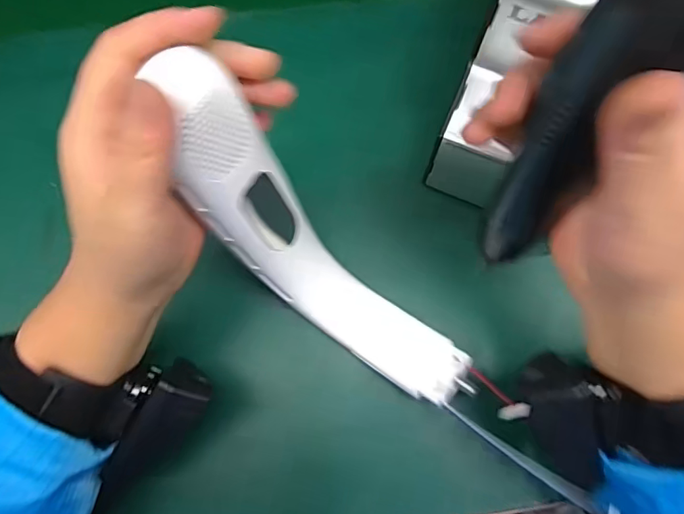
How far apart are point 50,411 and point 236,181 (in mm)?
137

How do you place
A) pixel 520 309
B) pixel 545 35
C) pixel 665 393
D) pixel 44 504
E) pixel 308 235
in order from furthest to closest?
pixel 520 309 > pixel 308 235 > pixel 44 504 > pixel 665 393 > pixel 545 35

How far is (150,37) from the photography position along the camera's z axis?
0.20 metres

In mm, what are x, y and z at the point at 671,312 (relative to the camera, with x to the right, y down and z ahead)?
(140, 23, 205)

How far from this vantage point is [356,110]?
0.39 meters

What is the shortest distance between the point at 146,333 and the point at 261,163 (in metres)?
0.11

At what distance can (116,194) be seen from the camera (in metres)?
0.20

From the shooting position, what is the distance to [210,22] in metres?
0.21

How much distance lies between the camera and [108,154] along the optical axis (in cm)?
20.1

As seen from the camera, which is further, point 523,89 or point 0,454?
point 0,454

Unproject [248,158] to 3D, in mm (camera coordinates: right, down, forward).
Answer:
(-45, -48, 246)

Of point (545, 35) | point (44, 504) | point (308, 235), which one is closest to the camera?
point (545, 35)

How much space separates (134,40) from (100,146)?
4.4cm

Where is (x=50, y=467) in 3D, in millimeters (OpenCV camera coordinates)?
(-134, 97, 241)

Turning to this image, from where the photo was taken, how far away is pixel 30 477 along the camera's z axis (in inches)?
9.33

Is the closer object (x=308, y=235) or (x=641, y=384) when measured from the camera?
(x=641, y=384)

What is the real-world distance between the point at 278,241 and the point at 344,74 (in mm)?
165

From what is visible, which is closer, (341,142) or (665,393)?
(665,393)

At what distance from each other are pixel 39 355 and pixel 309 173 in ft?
0.70

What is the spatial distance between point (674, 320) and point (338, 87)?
0.922 feet

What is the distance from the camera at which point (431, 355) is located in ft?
1.02

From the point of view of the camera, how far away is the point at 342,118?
1.270ft

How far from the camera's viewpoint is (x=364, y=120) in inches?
15.17
